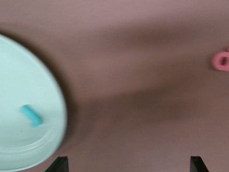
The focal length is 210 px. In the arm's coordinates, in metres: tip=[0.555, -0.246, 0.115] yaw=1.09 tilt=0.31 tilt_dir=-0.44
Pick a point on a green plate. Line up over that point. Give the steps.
Green plate: pixel (3, 86)
Spot straight below the gripper: (133, 94)
Offset right in the image ≈ -0.166 m
Offset up in the image ≈ 0.020 m
Image right, in the arm's axes = (cos(yaw), sin(yaw)) = (cos(1.09), sin(1.09)) = (0.462, 0.887)
Image up, in the arm's axes = (-sin(yaw), cos(yaw)) = (-0.887, 0.462)
Move = offset right * image right + offset up * image up = -0.166 * (0.462, 0.887) + 0.020 * (-0.887, 0.462) = (-0.094, -0.138) m
Goal = tip + move = (0.555, -0.246) + (-0.094, -0.138) = (0.461, -0.384) m
Distance to move = sqrt((-0.094)^2 + (-0.138)^2) = 0.167 m
Lined up before the move (within 0.02 m)? 0.167 >= 0.02, so no
